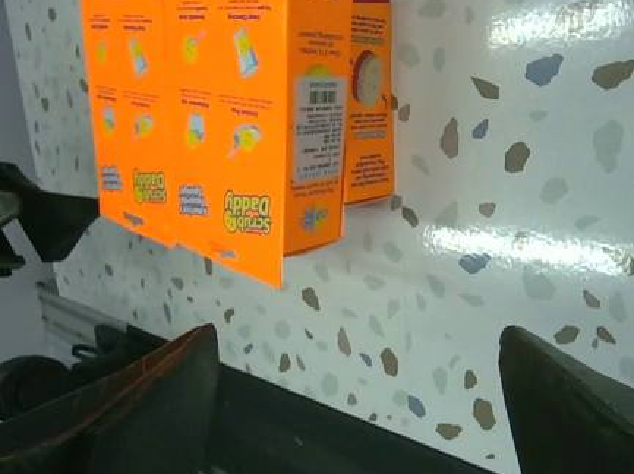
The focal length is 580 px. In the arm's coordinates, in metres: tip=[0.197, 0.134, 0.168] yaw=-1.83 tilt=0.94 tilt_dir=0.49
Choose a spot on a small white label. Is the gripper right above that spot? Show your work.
Small white label: at (317, 136)
Where the gripper would land: (600, 245)
Offset right in the image ≈ -0.113 m
Offset up in the image ≈ 0.049 m
Image right, in the arm's axes = (cos(yaw), sin(yaw)) = (cos(-1.83), sin(-1.83)) = (-0.256, -0.967)
Image up, in the arm's axes = (-sin(yaw), cos(yaw)) = (0.967, -0.256)
Move = offset right · image right + offset up · image up = -0.113 · (-0.256, -0.967) + 0.049 · (0.967, -0.256) = (0.076, 0.097) m
Goal = tip + move = (0.197, 0.134) + (0.076, 0.097) = (0.273, 0.231) m
Distance to move = √(0.076² + 0.097²) = 0.123 m
Lined up (within 0.02 m)? 0.123 ≥ 0.02, so no
